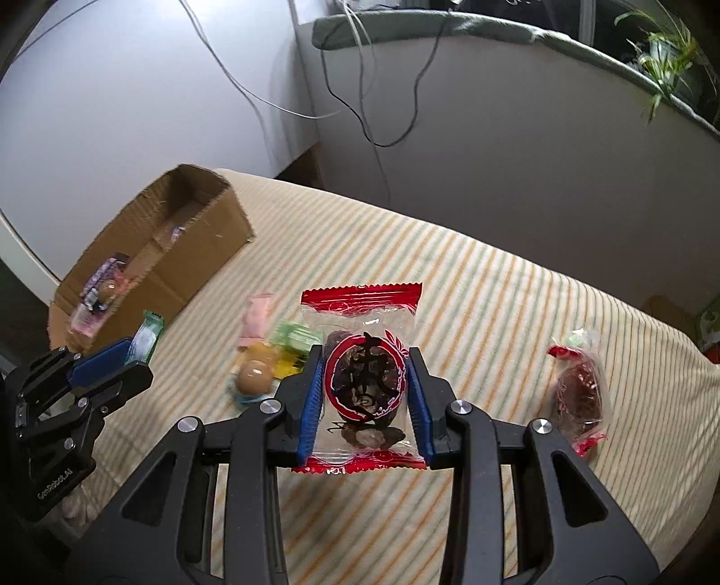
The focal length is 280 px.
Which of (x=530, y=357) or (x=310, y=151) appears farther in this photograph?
(x=310, y=151)

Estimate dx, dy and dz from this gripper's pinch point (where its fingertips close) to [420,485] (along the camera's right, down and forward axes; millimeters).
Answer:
(34, 83, 2)

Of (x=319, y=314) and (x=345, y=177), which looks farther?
(x=345, y=177)

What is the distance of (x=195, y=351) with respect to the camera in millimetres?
198

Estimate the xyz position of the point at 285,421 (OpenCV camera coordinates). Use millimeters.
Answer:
(-23, 41, 74)

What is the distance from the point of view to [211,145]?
39.5cm

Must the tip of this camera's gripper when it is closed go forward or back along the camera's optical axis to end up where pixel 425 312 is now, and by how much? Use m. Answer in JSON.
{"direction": "forward", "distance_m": 0.067}

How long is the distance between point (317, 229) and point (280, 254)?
0.139 feet

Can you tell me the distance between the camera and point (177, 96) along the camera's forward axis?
0.943ft

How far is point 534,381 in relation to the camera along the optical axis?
155mm

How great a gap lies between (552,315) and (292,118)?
61.6 cm

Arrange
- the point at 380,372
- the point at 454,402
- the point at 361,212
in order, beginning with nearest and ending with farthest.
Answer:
the point at 454,402
the point at 380,372
the point at 361,212

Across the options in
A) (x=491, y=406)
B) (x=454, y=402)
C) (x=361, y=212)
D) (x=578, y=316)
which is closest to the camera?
(x=454, y=402)

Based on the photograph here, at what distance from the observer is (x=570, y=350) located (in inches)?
5.20

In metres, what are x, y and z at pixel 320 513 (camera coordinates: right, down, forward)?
(-0.025, 0.140, 0.126)

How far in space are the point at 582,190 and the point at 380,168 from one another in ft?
1.491

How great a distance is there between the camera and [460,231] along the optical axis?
2.087ft

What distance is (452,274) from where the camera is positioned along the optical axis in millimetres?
211

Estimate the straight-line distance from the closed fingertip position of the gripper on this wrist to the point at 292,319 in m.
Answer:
0.094

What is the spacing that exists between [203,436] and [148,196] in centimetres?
35.1

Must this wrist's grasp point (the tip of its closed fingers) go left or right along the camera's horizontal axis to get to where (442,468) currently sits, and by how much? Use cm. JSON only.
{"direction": "right", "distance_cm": 2.2}

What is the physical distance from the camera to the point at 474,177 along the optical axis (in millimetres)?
511

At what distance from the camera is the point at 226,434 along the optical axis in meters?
0.067

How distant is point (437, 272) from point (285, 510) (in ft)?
0.672

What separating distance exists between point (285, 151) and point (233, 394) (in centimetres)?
55.5

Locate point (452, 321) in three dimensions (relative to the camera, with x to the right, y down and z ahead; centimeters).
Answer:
(6.5, 2.6, 19.0)

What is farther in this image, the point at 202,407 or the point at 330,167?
the point at 330,167
